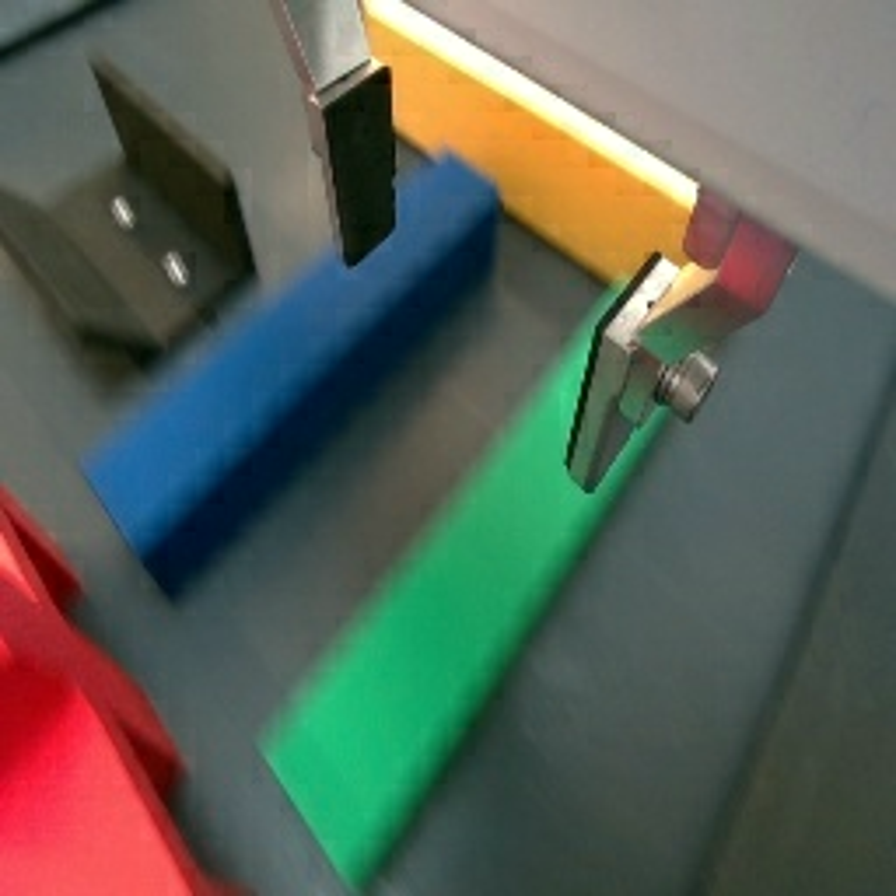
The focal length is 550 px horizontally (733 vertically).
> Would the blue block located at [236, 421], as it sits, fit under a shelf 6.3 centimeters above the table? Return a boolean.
True
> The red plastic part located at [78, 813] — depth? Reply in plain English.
The estimated depth of the red plastic part located at [78, 813] from the camera is 12.1 centimeters.
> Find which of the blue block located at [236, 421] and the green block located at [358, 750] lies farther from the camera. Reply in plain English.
Of the blue block located at [236, 421] and the green block located at [358, 750], the more remote from the camera is the blue block.
